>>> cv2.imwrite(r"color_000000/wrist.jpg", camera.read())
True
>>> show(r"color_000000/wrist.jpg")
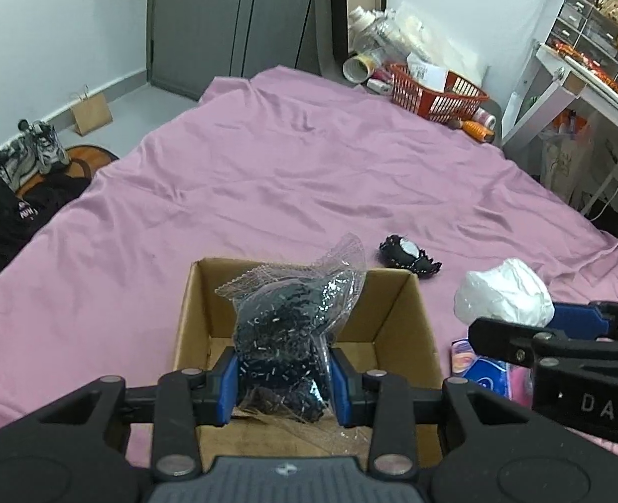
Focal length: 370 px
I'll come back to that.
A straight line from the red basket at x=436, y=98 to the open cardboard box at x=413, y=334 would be 54.2cm long.
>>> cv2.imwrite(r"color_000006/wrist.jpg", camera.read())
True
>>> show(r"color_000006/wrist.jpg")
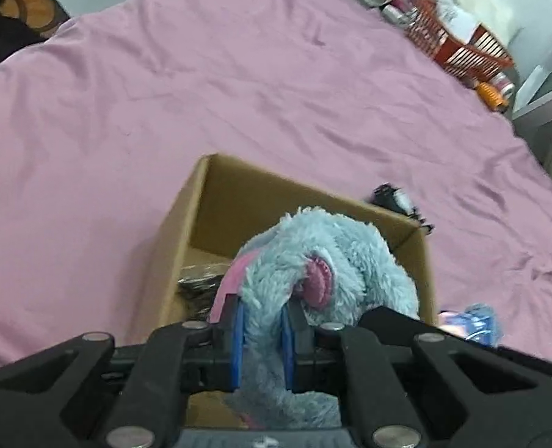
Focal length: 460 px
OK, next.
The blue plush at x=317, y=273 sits 15.2cm from the camera.
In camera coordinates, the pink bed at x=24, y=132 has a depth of 29.9cm.
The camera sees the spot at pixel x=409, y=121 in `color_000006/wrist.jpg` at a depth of 53.7cm.
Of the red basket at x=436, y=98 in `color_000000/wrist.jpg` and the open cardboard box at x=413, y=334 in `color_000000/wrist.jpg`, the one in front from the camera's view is the open cardboard box.
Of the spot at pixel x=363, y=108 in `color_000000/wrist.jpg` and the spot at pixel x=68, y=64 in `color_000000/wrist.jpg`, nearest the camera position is the spot at pixel x=363, y=108 in `color_000000/wrist.jpg`.
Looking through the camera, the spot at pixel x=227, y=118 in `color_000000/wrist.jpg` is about 49.1cm away.
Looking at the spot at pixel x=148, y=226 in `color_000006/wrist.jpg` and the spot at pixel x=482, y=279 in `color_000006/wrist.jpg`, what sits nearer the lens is the spot at pixel x=148, y=226 in `color_000006/wrist.jpg`.
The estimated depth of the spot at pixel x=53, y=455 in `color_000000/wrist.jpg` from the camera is 4.9cm.
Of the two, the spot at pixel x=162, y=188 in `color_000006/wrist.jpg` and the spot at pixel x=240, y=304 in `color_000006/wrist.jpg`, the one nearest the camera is the spot at pixel x=240, y=304 in `color_000006/wrist.jpg`.
